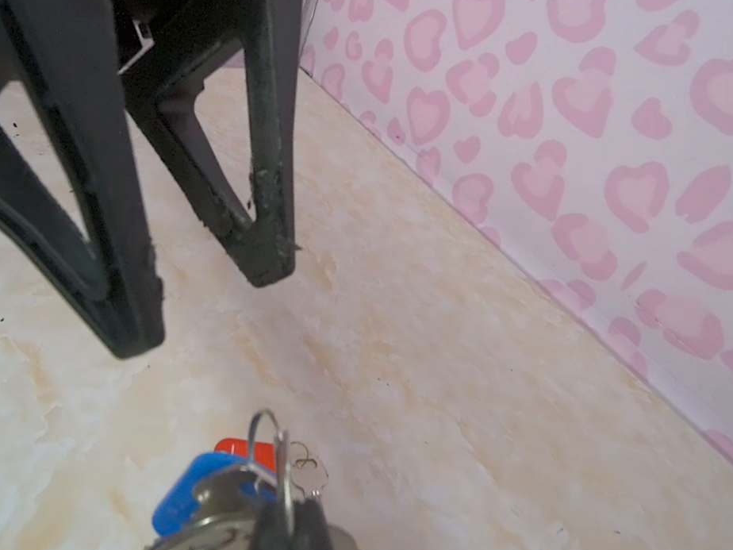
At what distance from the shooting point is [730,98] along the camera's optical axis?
50.4 centimetres

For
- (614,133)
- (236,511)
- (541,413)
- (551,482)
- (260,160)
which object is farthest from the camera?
(614,133)

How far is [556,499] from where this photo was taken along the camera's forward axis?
42.3 centimetres

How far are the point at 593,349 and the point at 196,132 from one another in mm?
515

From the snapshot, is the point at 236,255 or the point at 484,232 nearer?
the point at 236,255

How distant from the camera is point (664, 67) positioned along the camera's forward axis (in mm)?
532

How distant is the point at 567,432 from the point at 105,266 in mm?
449

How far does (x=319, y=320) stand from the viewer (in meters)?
0.454

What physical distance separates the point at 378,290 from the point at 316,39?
50.5 cm

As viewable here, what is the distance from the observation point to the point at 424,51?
70.6cm

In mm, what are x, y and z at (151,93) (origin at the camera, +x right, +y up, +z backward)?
(-61, 48, -140)

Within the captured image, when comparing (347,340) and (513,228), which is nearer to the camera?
(347,340)

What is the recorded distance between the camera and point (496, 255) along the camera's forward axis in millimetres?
636

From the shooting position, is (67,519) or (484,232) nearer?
(67,519)

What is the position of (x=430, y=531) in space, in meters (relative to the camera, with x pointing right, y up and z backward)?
(0.037, -0.150, -0.363)

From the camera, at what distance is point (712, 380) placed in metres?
0.559

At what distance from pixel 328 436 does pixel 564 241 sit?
1.227 feet

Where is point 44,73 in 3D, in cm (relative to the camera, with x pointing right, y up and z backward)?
(-5.1, 3.0, -7.6)

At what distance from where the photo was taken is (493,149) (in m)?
0.665

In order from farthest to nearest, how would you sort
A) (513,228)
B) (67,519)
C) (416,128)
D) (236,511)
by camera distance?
(416,128)
(513,228)
(67,519)
(236,511)

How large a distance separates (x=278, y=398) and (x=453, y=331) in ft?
0.635

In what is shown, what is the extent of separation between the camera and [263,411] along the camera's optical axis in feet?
1.166

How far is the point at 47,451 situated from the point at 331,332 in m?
0.225
